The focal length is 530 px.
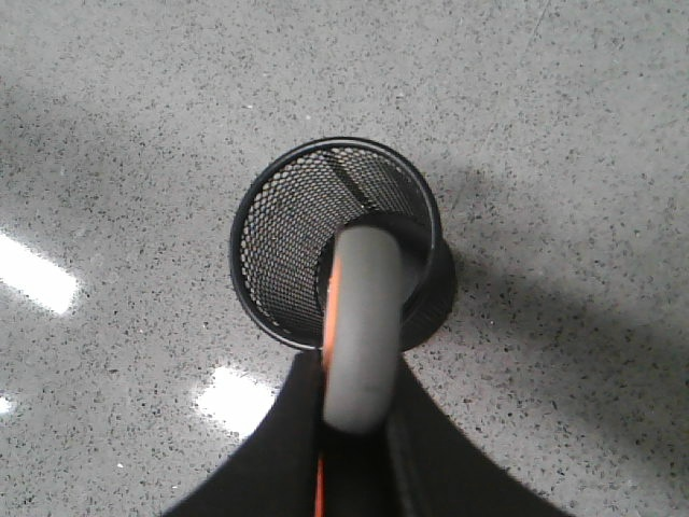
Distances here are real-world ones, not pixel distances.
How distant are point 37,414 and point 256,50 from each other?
0.278 metres

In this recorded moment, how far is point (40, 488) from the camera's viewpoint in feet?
1.072

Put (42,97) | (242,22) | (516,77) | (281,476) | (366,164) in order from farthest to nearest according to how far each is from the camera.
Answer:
(42,97) → (242,22) → (516,77) → (366,164) → (281,476)

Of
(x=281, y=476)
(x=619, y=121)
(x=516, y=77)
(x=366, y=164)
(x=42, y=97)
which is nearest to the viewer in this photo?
(x=281, y=476)

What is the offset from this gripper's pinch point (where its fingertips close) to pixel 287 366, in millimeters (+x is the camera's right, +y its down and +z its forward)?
(-35, 36, 184)

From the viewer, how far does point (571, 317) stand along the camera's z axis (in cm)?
26.7

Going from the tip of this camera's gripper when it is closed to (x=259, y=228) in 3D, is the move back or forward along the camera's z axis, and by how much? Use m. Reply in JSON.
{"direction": "forward", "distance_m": 0.116}

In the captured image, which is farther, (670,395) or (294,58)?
(294,58)

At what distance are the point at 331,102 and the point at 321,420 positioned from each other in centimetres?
27.6

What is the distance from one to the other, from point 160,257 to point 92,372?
8.3cm

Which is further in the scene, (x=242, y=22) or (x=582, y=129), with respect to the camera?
(x=242, y=22)

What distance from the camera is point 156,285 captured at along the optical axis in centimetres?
33.9

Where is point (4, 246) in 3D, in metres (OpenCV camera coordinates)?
(-0.247, -0.001, 0.382)

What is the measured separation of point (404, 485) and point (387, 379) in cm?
1.7

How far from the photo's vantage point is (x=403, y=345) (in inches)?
10.89

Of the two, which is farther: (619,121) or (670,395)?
(619,121)

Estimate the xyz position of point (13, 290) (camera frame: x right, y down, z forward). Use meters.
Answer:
(-0.233, 0.030, 0.370)

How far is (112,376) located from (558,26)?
34.0 cm

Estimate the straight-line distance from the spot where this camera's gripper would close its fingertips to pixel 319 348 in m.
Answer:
0.082

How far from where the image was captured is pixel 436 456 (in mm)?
73

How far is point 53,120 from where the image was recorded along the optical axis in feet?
1.311

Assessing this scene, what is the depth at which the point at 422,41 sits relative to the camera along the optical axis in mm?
329

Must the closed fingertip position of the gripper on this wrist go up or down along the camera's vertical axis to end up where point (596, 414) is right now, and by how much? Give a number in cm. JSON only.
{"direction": "down", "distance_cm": 4.8}

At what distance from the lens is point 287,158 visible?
225 mm

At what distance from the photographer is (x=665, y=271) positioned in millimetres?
260

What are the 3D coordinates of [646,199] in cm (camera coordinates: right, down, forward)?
(15.2, -2.4, 27.1)

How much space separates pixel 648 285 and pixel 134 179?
31.9 cm
